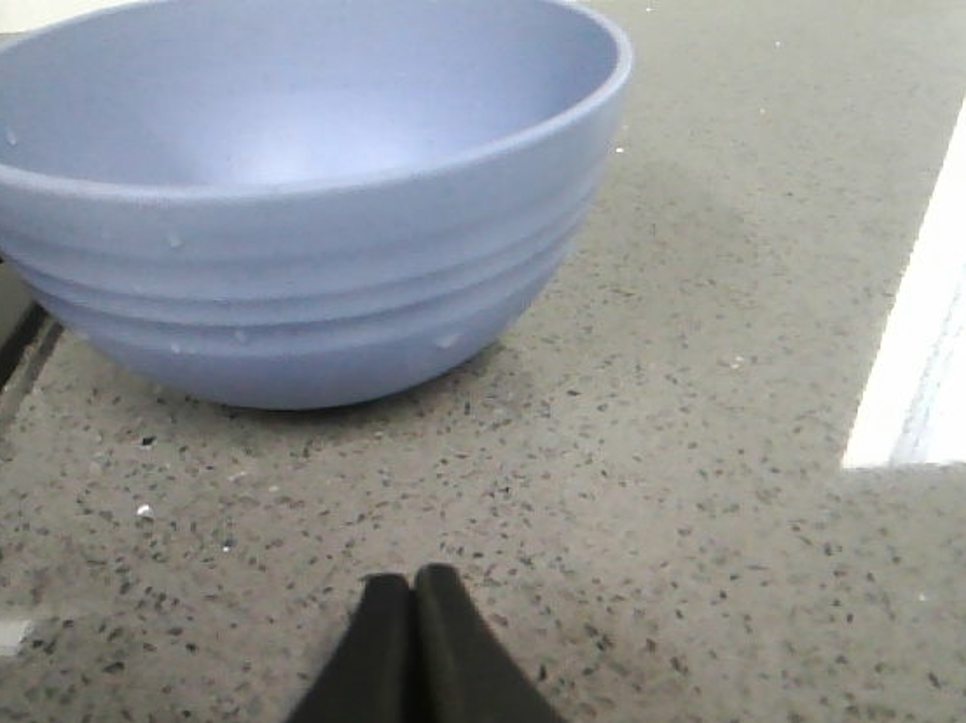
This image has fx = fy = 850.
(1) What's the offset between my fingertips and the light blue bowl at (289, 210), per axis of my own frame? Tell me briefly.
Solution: 20 millimeters left, 52 millimeters up and 36 millimeters forward, gripper frame.
